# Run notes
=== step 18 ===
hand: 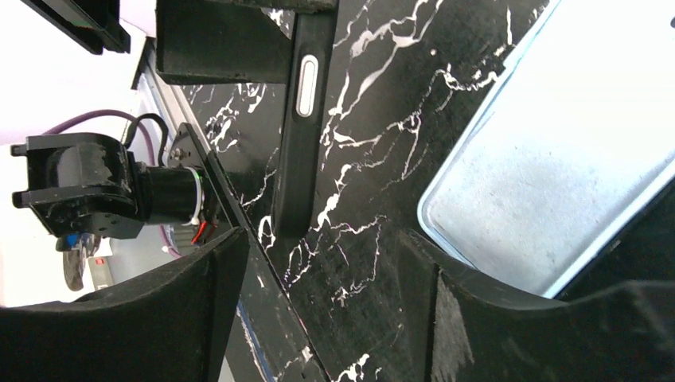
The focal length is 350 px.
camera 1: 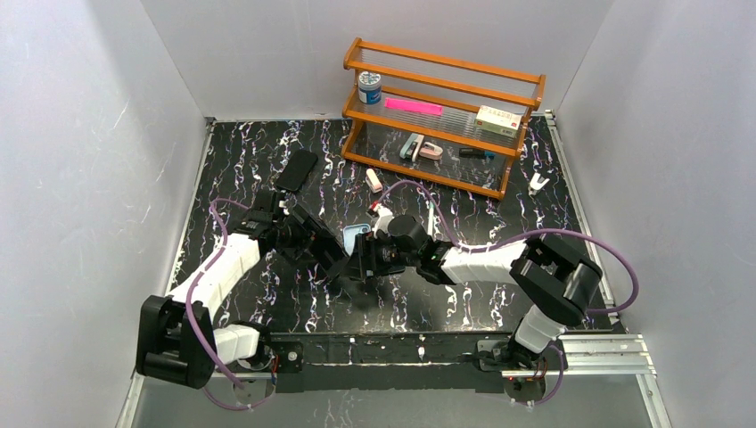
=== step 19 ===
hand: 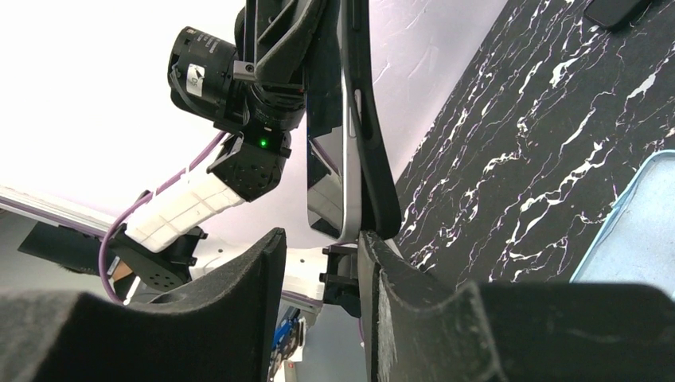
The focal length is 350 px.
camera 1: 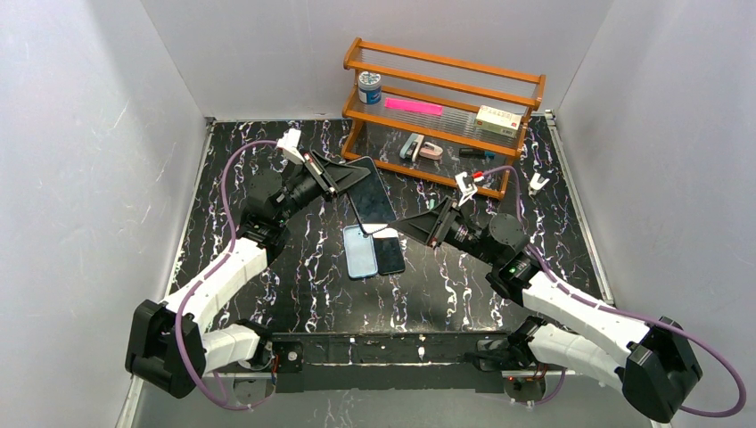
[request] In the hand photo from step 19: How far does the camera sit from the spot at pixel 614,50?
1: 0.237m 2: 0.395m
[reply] 2
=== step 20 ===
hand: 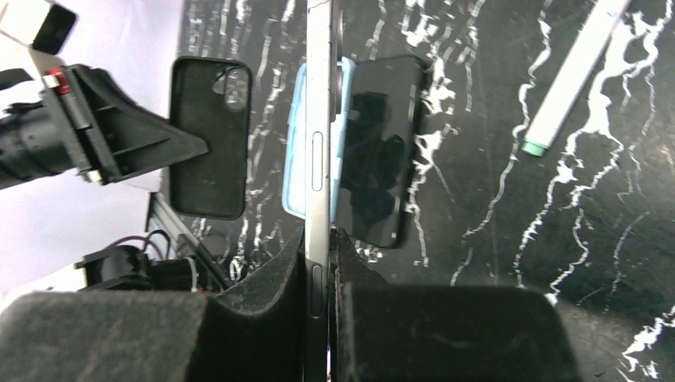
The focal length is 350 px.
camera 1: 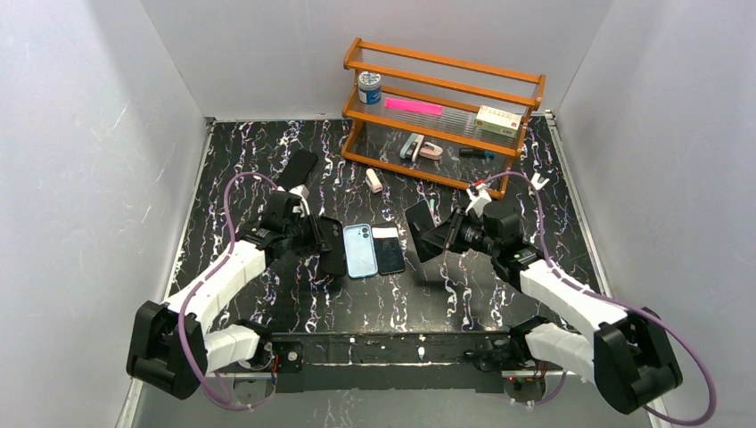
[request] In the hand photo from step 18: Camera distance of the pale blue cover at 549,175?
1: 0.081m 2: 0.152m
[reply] 2
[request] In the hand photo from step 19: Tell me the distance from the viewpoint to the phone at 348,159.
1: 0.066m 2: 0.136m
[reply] 2
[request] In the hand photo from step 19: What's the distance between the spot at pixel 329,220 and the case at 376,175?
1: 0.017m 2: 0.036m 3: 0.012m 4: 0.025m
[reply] 2
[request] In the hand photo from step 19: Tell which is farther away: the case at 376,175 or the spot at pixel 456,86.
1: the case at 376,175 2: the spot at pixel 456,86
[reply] 2
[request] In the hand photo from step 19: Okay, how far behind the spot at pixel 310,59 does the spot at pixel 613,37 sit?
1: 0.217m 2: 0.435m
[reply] 1
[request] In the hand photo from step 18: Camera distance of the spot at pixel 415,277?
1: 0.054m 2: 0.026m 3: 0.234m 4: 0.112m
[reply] 4
